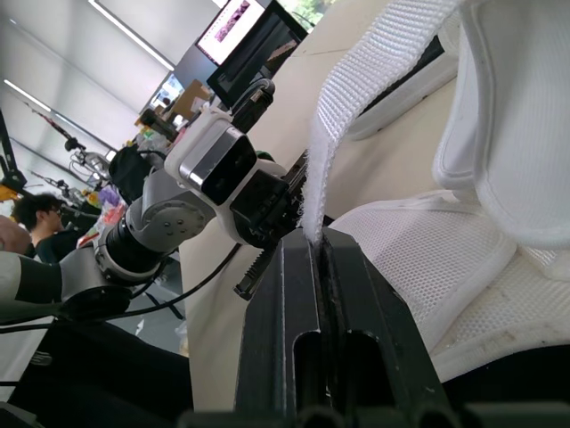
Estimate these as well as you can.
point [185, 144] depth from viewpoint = 20 cm
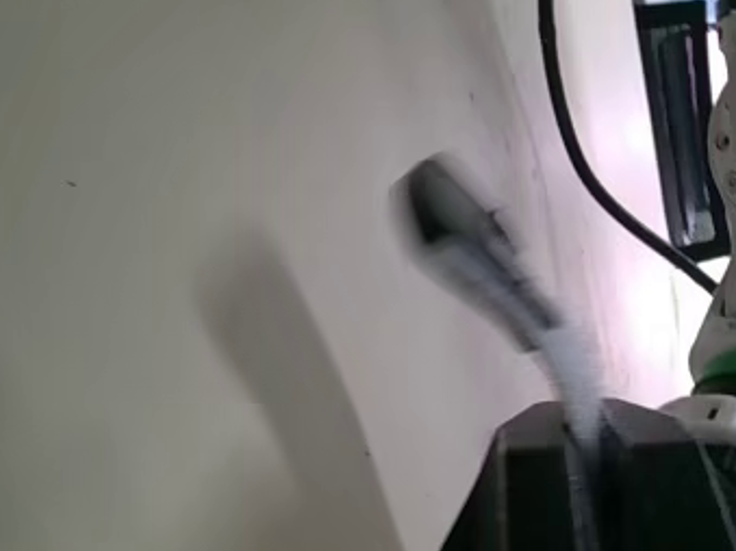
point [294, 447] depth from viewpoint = 15 cm
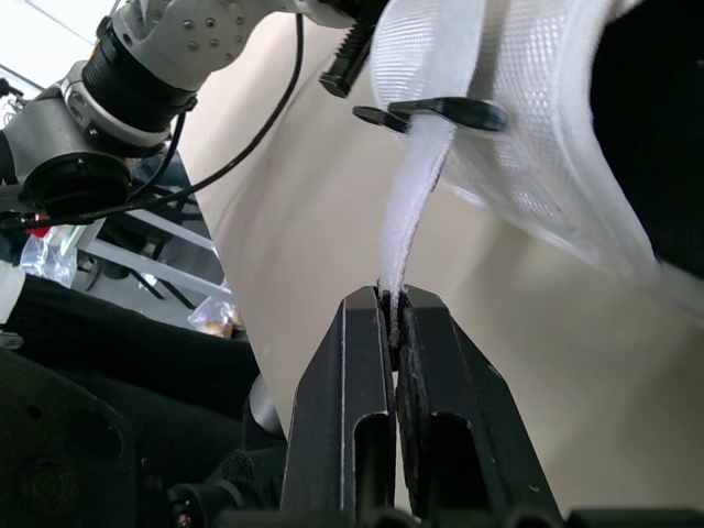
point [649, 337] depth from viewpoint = 10 cm
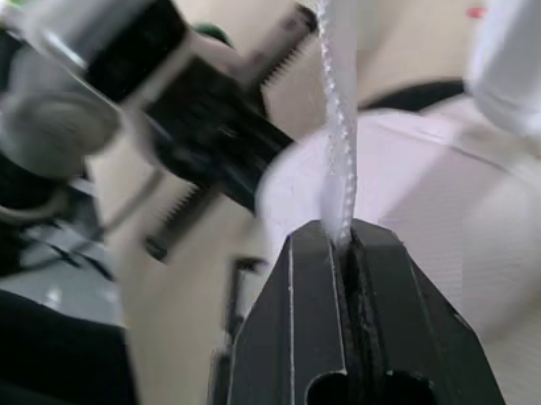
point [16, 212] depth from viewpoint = 33 cm
